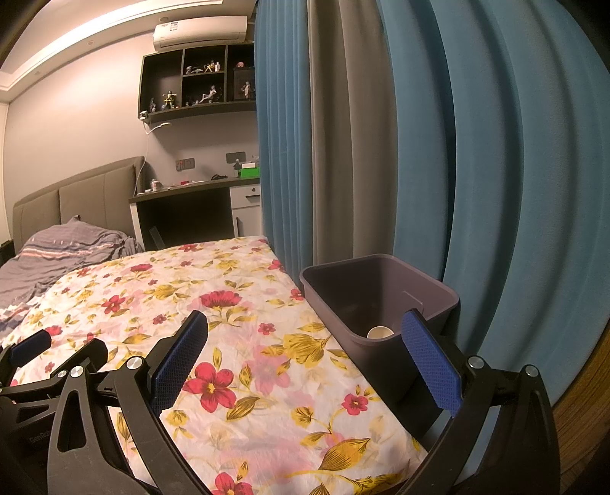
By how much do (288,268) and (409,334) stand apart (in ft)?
3.352

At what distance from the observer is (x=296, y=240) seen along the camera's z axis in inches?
37.48

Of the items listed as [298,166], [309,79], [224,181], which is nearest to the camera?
[309,79]

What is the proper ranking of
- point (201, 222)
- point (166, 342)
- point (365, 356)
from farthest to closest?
point (201, 222) → point (365, 356) → point (166, 342)

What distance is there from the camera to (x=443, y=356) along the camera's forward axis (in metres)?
0.069

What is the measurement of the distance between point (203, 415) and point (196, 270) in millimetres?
426

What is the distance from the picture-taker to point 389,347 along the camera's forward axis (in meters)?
0.281

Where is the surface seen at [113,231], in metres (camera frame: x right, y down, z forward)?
(-1.429, -0.136, 1.349)

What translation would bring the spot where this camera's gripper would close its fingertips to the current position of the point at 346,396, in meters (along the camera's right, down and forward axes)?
(0.049, 0.136, 0.106)

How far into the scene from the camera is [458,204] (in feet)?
1.105

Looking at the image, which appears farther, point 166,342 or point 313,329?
point 313,329

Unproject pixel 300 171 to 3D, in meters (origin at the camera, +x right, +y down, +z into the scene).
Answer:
(-0.009, -0.245, 0.716)

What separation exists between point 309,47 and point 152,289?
0.786 metres

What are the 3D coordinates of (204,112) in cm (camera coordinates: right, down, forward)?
(-84.3, -117.2, 164.0)

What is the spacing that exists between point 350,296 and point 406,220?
20.9 cm

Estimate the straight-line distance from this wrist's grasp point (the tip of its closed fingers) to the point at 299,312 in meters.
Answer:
0.282

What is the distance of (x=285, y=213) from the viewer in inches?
42.47

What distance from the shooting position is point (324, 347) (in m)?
0.320

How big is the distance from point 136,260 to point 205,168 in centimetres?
147.6

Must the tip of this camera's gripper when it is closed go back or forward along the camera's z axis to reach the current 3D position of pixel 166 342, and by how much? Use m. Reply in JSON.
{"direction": "back", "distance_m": 0.054}

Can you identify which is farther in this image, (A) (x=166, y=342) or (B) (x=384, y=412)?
(B) (x=384, y=412)

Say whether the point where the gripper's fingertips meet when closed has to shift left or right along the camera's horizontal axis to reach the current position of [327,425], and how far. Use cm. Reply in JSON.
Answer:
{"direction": "right", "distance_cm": 2.4}

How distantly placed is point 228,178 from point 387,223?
1780mm

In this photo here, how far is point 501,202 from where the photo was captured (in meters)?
0.247

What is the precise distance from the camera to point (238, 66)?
1471mm

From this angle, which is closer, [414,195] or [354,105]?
[414,195]

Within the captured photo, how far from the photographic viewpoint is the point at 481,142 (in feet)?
0.831
